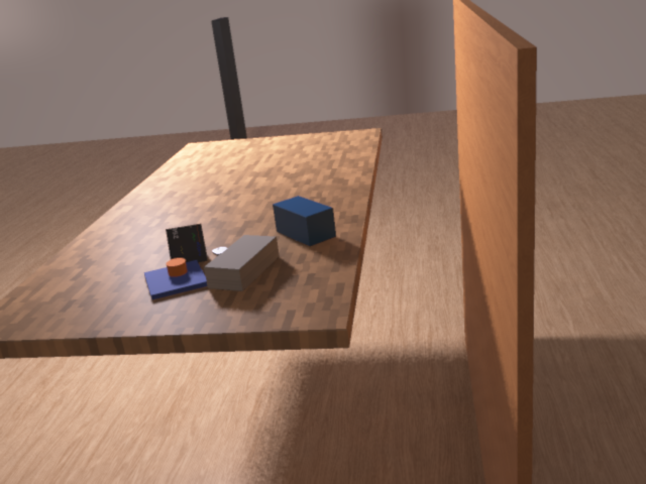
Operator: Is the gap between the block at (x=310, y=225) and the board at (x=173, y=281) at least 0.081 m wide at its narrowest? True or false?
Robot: true
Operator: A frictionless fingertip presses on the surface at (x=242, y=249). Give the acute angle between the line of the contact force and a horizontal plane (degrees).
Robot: 90
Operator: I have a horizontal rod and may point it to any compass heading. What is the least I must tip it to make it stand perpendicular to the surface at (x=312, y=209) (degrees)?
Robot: 88
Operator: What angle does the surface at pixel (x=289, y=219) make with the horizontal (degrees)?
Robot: 90
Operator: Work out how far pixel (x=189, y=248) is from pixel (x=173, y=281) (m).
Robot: 0.100
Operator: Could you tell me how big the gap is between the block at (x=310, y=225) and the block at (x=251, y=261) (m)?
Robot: 0.059
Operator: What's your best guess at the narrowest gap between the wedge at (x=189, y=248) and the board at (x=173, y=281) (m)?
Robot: 0.008
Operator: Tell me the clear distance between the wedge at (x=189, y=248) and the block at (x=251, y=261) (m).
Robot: 0.059
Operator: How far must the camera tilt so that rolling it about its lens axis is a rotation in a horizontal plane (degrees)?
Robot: 68
